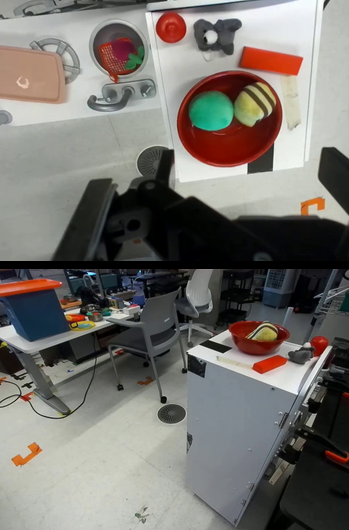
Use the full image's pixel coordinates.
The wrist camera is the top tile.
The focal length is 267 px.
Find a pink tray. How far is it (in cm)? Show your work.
Position in the image: (20, 72)
Opposite edges: (16, 99), (22, 47)
Apparent span = sqrt((22 - 16)**2 + (99 - 47)**2) = 52 px
Physical span ~ 15.2 cm
Depth = focal length * physical span / apparent span = 267 * 15.2 / 52 = 78.0 cm
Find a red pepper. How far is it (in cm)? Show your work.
Position in the image: (171, 27)
Opposite edges: (160, 16), (181, 38)
Apparent span = sqrt((181 - 160)**2 + (38 - 16)**2) = 30 px
Physical span ~ 3.7 cm
Depth = focal length * physical span / apparent span = 267 * 3.7 / 30 = 32.9 cm
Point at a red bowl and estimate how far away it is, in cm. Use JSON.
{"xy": [222, 153], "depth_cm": 44.0}
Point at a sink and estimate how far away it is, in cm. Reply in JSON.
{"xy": [112, 31], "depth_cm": 74.5}
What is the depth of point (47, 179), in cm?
145.2
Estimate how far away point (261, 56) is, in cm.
39.9
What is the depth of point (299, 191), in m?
1.629
